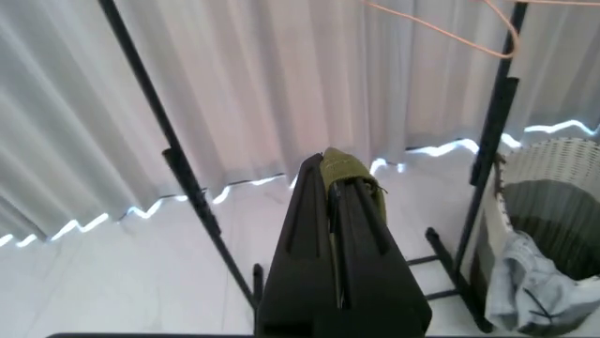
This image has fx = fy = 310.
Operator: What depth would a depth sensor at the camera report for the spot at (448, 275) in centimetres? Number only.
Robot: 108.0
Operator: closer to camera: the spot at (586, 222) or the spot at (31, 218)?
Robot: spot at (586, 222)
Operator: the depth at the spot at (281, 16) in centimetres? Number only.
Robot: 114.3
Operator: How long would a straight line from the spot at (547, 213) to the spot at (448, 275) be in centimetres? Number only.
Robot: 38.8
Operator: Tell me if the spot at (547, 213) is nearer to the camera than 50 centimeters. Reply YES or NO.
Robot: NO
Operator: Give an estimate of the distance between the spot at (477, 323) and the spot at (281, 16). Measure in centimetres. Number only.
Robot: 124.5
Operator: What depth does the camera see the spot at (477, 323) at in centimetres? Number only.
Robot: 94.7
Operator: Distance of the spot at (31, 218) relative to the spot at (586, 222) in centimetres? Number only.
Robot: 225.7
